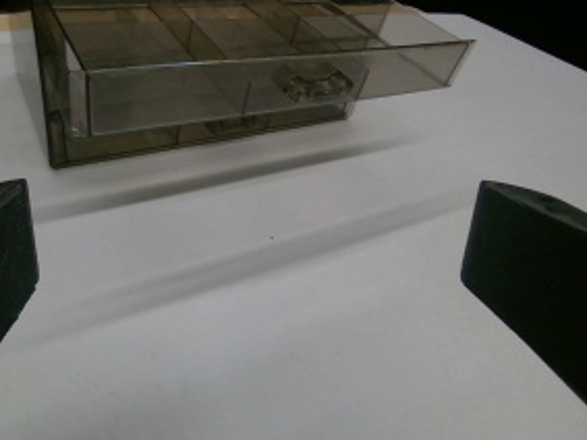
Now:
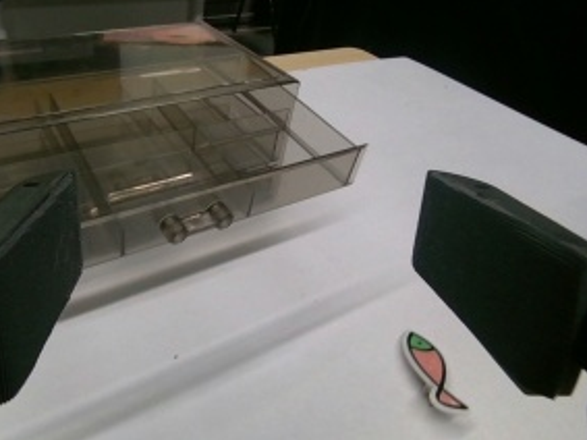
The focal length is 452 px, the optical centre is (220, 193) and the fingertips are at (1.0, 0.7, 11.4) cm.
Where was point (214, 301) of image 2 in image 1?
[303, 196]
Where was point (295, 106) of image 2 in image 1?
[391, 8]
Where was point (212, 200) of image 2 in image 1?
[331, 69]
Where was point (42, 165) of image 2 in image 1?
[152, 32]
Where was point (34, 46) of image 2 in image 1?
out of view
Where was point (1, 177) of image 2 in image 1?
[119, 37]
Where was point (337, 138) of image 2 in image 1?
[438, 32]
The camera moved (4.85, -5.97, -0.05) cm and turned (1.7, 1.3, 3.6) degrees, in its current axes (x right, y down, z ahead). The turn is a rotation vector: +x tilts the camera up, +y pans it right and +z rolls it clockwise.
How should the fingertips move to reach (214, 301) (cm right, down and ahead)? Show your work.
Same point in image 1: (303, 196)
Lens distortion: small
Corrected for the turn = (303, 196) rotated by (-1.7, -1.3, -3.6) degrees = (293, 204)
Disparity in y = 204 − 301 = -97 px
Pixels from centre = 204 − 193 = 11 px
Depth = (focal length × move down − pixels from centre × move ahead) / disparity = (452 × (-5.97) − 11 × (-0.05)) / (-97) = (-2698.44 − (-0.55)) / (-97) = -2697.89 / (-97) = 27.8 cm
Right of the camera = (x − centre x) × depth / focal length = (214 − 220) × 27.8 / 452 = -0.4 cm
Down from the camera = (y − centre y) × depth / focal length = (301 − 193) × 27.8 / 452 = 6.6 cm
Offset = (right, down, depth) − fingertips = (-0.4, 6.6, 27.8) − (1.0, 0.7, 11.4) = (-1.4, 5.9, 16.4) cm
Between the fingers? no
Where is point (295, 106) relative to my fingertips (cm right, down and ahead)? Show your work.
Same point in image 1: (391, 8)
Lens distortion: small
Corrected for the turn = (391, 8) rotated by (-1.7, -1.3, -3.6) degrees = (366, 15)
Disparity in y = 15 − 106 = -91 px
Pixels from centre = 15 − 193 = -178 px
Depth = (focal length × move down − pixels from centre × move ahead) / disparity = (452 × (-5.97) − (-178) × (-0.05)) / (-91) = (-2698.44 − 8.9) / (-91) = -2707.34 / (-91) = 29.8 cm
Right of the camera = (x − centre x) × depth / focal length = (295 − 220) × 29.8 / 452 = 4.9 cm
Down from the camera = (y − centre y) × depth / focal length = (106 − 193) × 29.8 / 452 = -5.7 cm
Offset = (right, down, depth) − fingertips = (4.9, -5.7, 29.8) − (1.0, 0.7, 11.4) = (3.9, -6.4, 18.4) cm
Between the fingers? no
